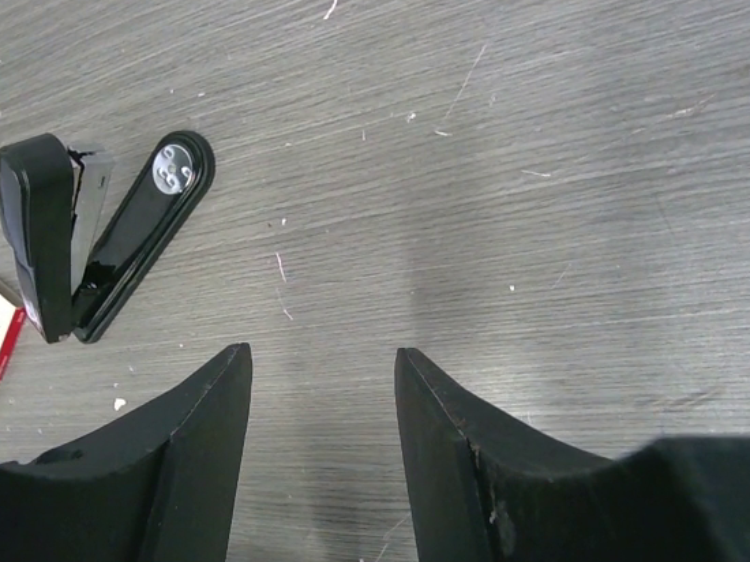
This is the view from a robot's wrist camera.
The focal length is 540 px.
Taken left-right from the claw, the stapler at (78, 281) is located 6 in to the left.
The distance between the lens and the stapler at (78, 281) is 12 in.
